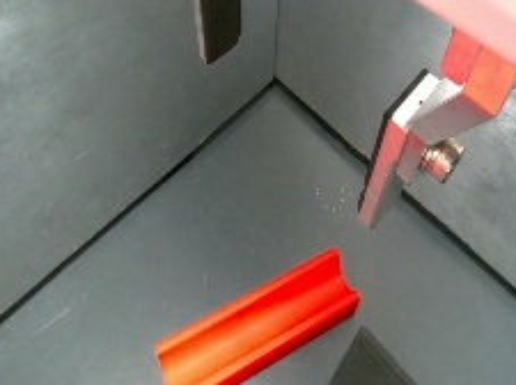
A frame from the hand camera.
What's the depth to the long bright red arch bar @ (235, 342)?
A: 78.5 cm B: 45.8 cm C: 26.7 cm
C
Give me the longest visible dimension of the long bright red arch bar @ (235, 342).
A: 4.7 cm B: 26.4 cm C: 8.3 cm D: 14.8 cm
D
